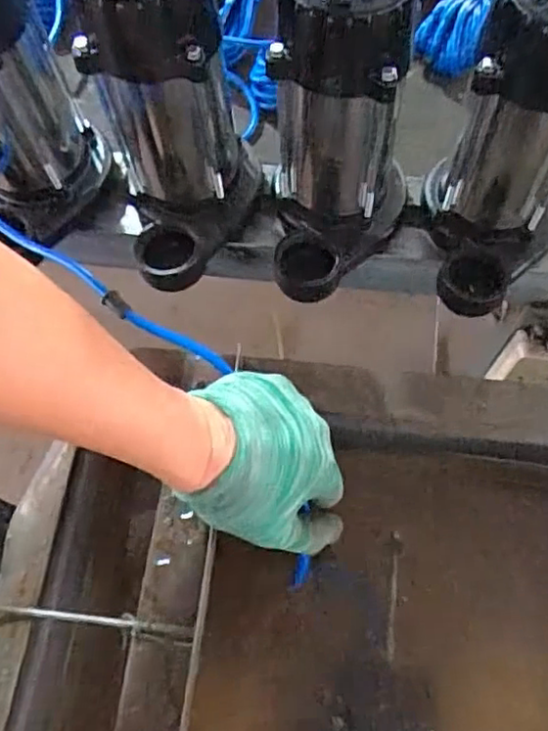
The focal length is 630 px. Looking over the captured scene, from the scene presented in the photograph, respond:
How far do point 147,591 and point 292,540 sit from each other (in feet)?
0.379

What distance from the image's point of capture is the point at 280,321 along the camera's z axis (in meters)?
1.284

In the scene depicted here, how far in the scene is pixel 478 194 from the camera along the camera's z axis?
1.654 feet

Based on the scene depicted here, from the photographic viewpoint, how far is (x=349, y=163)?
0.483 metres

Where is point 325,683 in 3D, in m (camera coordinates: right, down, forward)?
(0.043, 0.257, 0.535)

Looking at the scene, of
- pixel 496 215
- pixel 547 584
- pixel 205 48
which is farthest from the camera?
pixel 547 584

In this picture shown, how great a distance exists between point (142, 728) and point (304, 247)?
0.365m

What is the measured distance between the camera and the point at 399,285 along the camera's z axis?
59.7 centimetres

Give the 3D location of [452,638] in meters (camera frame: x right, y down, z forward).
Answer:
(0.158, 0.239, 0.568)

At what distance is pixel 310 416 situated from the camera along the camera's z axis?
446 millimetres

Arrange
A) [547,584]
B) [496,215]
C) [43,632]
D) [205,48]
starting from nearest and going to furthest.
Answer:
[205,48] → [43,632] → [496,215] → [547,584]

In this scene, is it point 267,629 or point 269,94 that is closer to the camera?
point 267,629

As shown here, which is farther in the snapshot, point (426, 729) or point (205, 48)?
point (426, 729)

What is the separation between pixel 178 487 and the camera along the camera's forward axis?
40.3cm

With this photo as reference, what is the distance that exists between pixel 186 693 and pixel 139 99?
407 mm

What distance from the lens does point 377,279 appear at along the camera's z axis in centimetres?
59.0

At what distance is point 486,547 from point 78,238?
47.2 centimetres

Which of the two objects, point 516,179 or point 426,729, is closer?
point 516,179

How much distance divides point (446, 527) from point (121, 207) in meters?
0.423

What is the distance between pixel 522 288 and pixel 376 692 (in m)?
0.372

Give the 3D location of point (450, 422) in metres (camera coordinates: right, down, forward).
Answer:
(0.145, 0.046, 0.517)

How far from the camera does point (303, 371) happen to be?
533mm

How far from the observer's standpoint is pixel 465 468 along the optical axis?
0.584 metres
